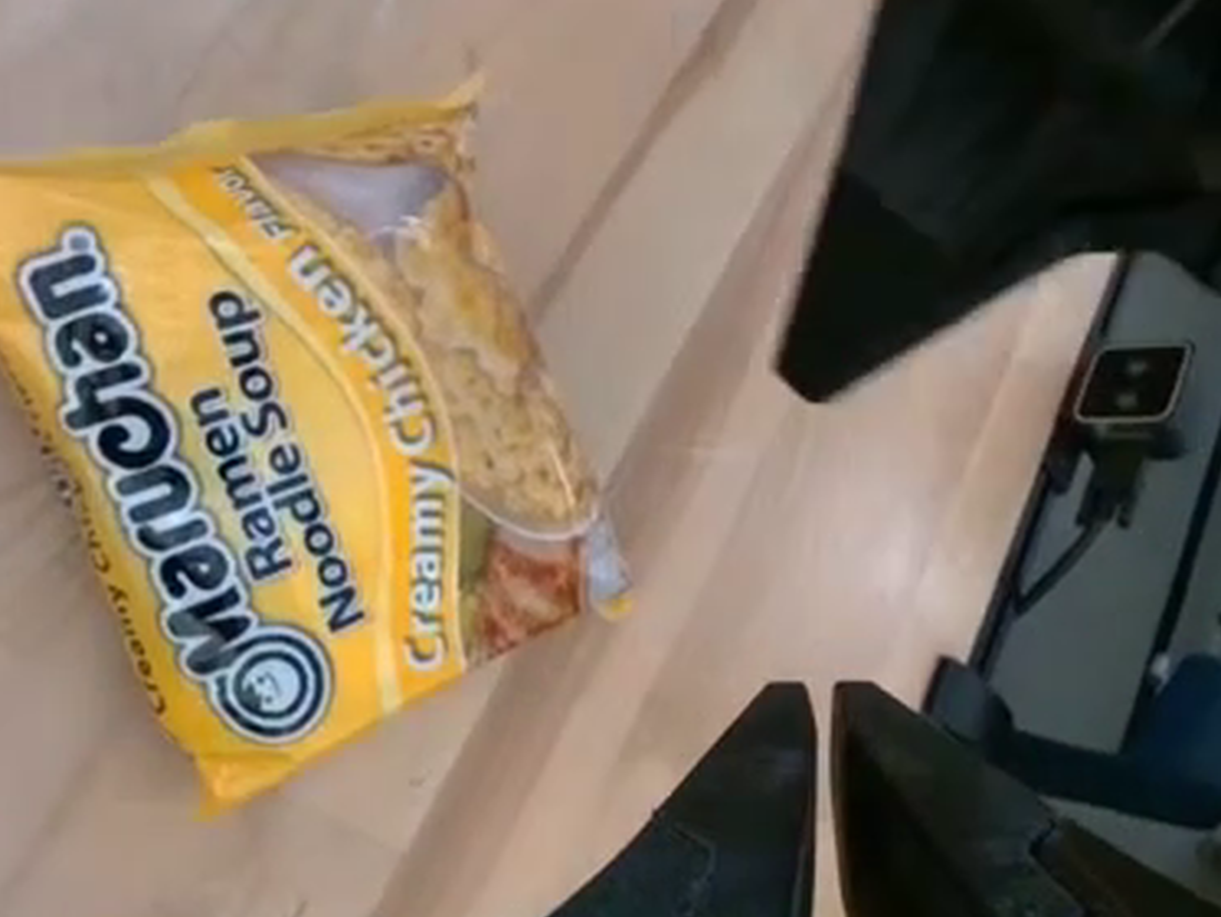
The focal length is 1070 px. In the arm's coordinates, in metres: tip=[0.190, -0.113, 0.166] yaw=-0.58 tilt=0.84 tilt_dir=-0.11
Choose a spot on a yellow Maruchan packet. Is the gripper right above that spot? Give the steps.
Yellow Maruchan packet: at (253, 322)
Going straight down, the gripper lands at: (284, 652)
Gap right in the picture ≈ -0.007 m
Gap up in the picture ≈ 0.064 m
Picture right, in the arm's axes = (cos(yaw), sin(yaw)) = (cos(-0.58), sin(-0.58)) = (0.836, -0.548)
Picture up, in the arm's axes = (-sin(yaw), cos(yaw)) = (0.548, 0.836)
Move = gap right × picture right + gap up × picture up = -0.007 × (0.836, -0.548) + 0.064 × (0.548, 0.836) = (0.029, 0.057) m
Target = tip + move = (0.190, -0.113) + (0.029, 0.057) = (0.219, -0.056) m
Length of the move = √(0.029² + 0.057²) = 0.064 m
Lined up (within 0.02 m)? 0.064 ≥ 0.02, so no
